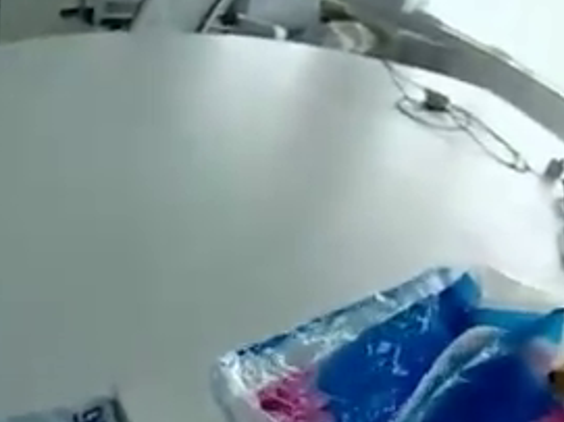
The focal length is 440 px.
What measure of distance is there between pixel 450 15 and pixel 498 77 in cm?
49.2

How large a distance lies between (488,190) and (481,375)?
0.467 m

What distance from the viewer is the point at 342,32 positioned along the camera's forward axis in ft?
5.900

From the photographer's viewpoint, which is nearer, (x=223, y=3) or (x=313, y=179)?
(x=313, y=179)

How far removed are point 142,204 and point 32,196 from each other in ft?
0.286

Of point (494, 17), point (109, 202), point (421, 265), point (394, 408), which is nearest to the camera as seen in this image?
point (394, 408)

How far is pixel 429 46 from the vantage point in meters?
1.974

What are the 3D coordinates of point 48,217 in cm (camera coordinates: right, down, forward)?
(-16.3, -0.4, 28.1)

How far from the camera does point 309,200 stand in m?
0.382

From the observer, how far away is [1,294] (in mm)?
215

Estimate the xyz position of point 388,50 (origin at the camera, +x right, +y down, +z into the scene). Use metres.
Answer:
(0.455, -0.743, 1.869)

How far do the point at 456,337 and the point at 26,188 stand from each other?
312 mm

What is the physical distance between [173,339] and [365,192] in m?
0.260

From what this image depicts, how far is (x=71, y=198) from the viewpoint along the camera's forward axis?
0.304 m

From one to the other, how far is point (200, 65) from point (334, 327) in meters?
0.592

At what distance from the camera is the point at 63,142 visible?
372 millimetres

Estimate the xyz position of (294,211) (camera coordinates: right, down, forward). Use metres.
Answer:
(0.010, 0.000, 0.361)

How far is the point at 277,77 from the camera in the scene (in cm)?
69.4

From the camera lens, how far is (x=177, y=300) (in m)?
0.246

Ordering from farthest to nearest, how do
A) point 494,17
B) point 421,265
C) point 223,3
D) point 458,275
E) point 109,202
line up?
point 494,17 > point 223,3 > point 421,265 > point 109,202 > point 458,275

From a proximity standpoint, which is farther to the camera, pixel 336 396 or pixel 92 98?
pixel 92 98

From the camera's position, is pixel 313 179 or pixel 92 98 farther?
pixel 92 98

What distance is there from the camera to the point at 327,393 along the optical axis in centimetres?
13.0
